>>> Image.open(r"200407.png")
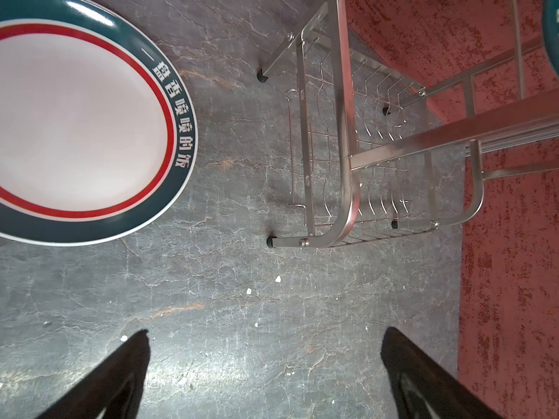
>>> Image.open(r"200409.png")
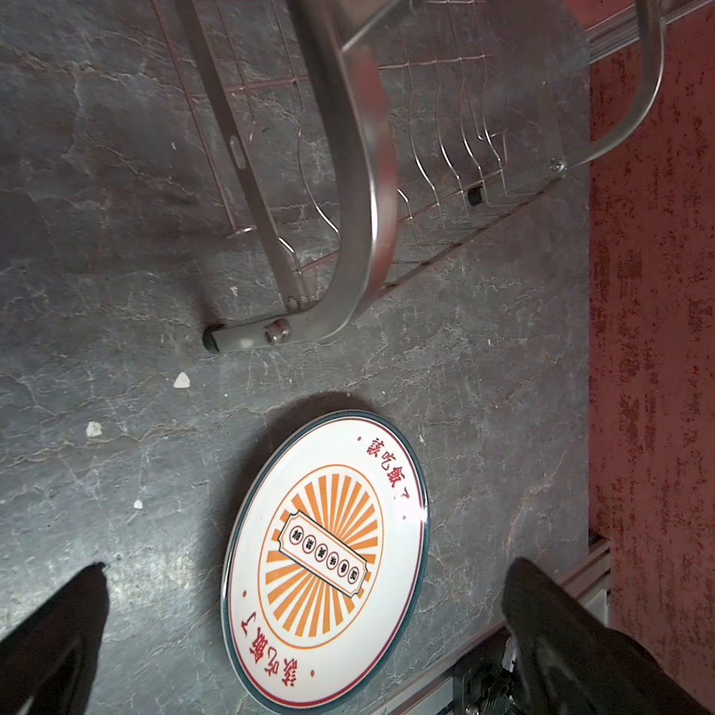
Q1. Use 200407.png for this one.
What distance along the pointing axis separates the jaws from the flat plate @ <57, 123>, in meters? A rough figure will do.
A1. 0.15 m.

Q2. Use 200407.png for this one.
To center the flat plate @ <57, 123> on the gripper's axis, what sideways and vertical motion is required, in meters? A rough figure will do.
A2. 0.18 m left and 0.06 m up, then it's aligned.

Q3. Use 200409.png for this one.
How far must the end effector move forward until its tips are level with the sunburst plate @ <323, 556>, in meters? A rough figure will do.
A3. About 0.13 m.

